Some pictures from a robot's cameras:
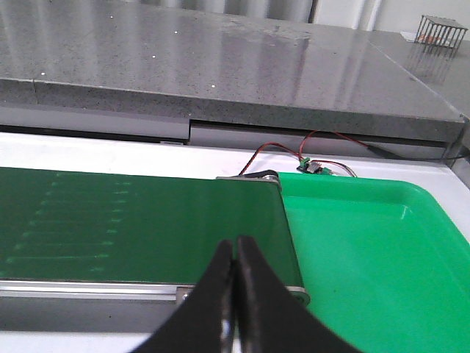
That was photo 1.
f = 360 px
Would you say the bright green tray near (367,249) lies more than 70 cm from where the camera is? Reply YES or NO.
NO
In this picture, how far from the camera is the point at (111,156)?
about 55.4 cm
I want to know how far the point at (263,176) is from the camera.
about 44.5 cm
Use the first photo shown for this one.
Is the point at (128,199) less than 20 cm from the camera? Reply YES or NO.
NO
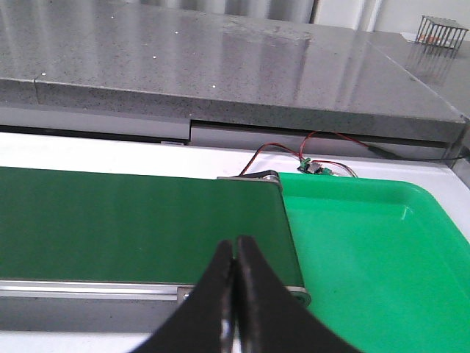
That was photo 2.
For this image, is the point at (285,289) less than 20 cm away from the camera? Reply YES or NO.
YES
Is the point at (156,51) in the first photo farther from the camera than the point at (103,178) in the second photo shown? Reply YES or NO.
YES
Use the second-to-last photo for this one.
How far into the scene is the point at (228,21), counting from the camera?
about 98.4 cm
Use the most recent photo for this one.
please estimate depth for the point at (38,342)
about 31.6 cm
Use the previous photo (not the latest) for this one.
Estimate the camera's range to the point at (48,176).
about 39.3 cm
